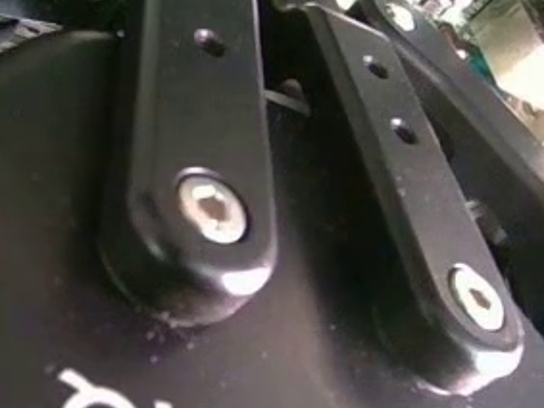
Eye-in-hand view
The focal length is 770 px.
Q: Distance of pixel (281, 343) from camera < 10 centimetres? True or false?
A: true
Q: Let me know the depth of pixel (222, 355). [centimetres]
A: Around 7.2 centimetres.
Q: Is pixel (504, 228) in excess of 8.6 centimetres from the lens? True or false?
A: true
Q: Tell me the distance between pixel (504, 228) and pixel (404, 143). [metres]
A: The distance is about 0.029 metres.
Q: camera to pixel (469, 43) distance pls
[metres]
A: Roughly 0.247 metres from the viewpoint.
